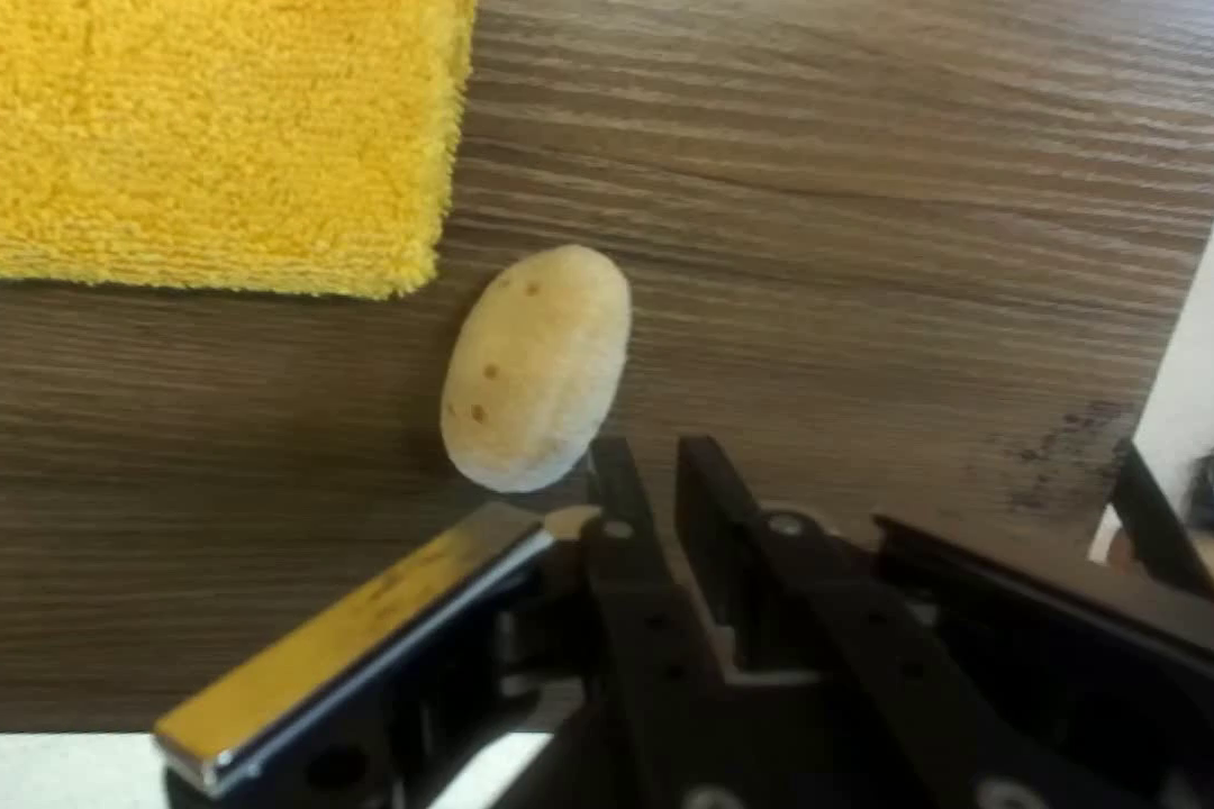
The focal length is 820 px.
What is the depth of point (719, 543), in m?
0.124
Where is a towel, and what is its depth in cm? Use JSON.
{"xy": [125, 136], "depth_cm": 17.2}
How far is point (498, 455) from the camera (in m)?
0.194
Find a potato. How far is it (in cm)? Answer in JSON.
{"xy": [533, 365], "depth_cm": 18.7}
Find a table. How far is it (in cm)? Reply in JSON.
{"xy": [888, 181], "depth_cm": 22.0}
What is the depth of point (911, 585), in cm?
11.6
